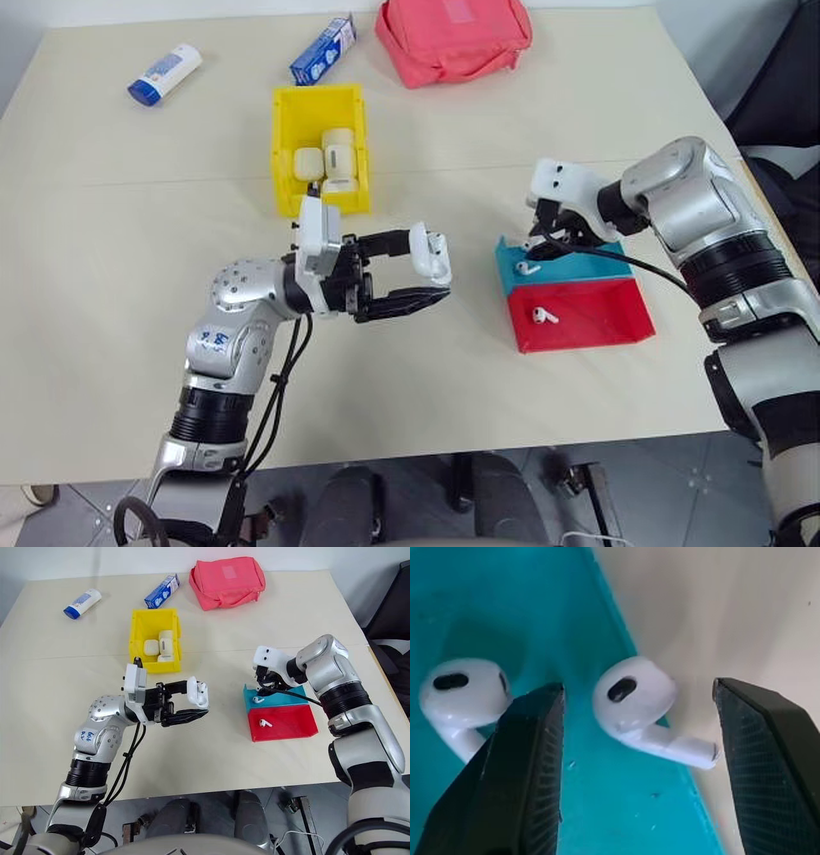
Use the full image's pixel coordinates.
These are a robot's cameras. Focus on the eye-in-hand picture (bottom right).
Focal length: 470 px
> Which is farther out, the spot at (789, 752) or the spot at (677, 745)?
It would be the spot at (677, 745).
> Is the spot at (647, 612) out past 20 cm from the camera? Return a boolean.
false
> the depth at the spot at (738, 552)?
12.2 cm, roughly.
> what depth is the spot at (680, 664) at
Maybe 12.1 cm.
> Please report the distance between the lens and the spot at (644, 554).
Roughly 11.6 cm.
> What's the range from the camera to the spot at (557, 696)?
The depth is 8.5 cm.
